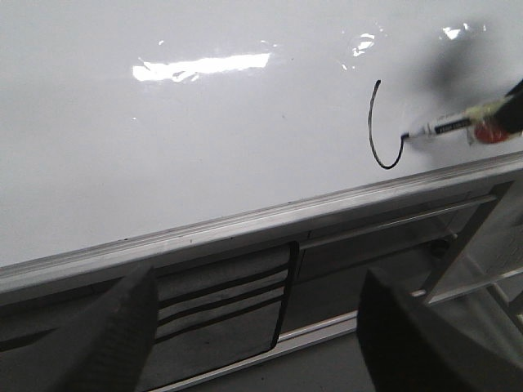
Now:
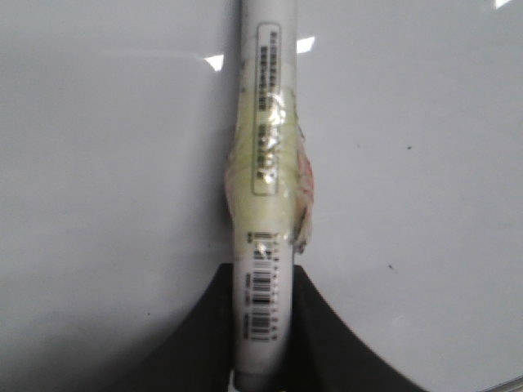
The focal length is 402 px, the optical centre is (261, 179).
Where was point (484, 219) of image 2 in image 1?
[329, 99]
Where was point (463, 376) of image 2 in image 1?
[321, 182]
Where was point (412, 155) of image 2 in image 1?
[295, 63]
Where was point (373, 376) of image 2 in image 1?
on the gripper
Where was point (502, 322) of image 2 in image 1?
[340, 155]
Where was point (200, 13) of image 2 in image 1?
out of view
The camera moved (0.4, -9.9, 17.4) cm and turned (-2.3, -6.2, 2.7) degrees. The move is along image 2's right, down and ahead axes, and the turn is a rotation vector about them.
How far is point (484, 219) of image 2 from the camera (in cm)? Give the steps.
In image 1: (329, 99)
Lens distortion: small
Without the rotation = (329, 99) rotated by (2.3, 6.2, -2.7) degrees = (371, 76)
Shift in y = 76 - 219 = -143 px
Pixels from centre = 76 - 179 = -103 px
Depth = (focal length · move down - pixels from centre · move ahead) / shift = (402 · (-9.9) - (-103) · 17.4) / (-143) = (-3979.8 - (-1792.2)) / (-143) = -2187.6 / (-143) = 15.3 cm
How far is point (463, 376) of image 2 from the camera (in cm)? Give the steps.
In image 1: (321, 182)
Lens distortion: small
Without the rotation = (321, 182) rotated by (2.3, 6.2, -2.7) degrees = (366, 162)
Shift in y = 162 - 376 = -214 px
Pixels from centre = 162 - 179 = -17 px
Depth = (focal length · move down - pixels from centre · move ahead) / shift = (402 · (-9.9) - (-17) · 17.4) / (-214) = (-3979.8 - (-295.8)) / (-214) = -3684 / (-214) = 17.2 cm
